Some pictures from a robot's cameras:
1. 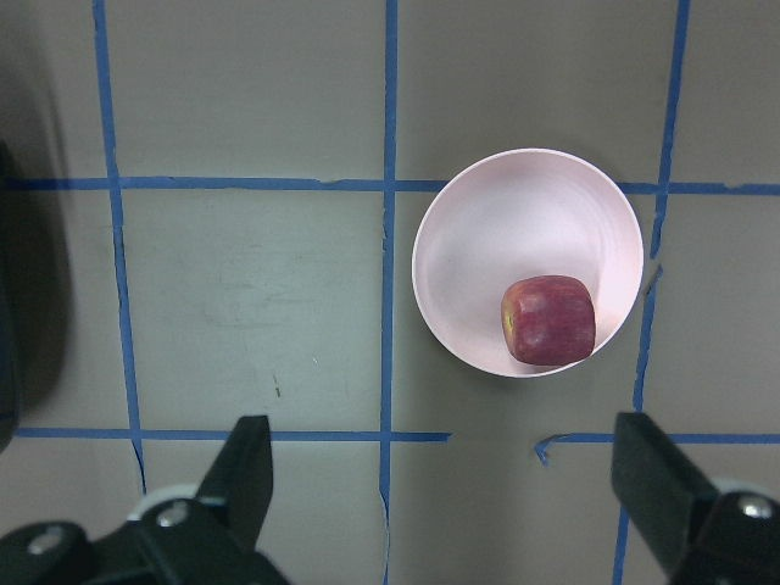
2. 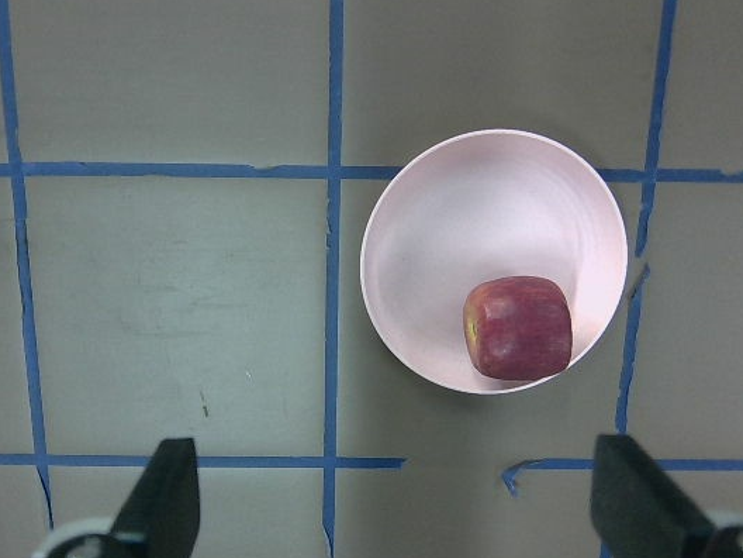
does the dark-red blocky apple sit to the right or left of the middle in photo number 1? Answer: right
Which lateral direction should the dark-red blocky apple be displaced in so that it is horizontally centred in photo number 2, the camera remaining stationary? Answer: left
